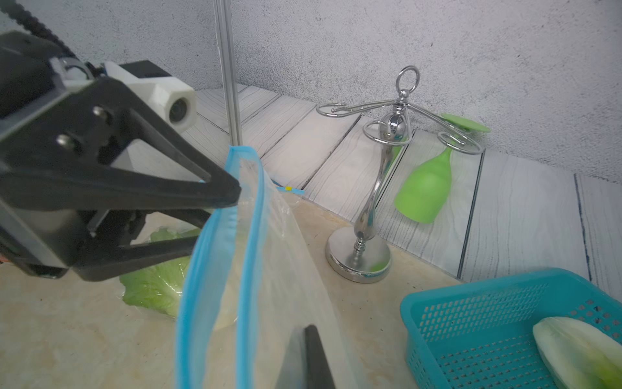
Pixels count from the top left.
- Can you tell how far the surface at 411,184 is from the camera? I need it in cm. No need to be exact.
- 39 centimeters
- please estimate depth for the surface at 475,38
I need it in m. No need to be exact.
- 0.34 meters
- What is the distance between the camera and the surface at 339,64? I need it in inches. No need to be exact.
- 18 inches
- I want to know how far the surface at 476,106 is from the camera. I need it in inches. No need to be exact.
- 15 inches
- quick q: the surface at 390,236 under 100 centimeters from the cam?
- yes
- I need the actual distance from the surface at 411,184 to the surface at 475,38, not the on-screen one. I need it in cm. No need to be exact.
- 23 centimeters
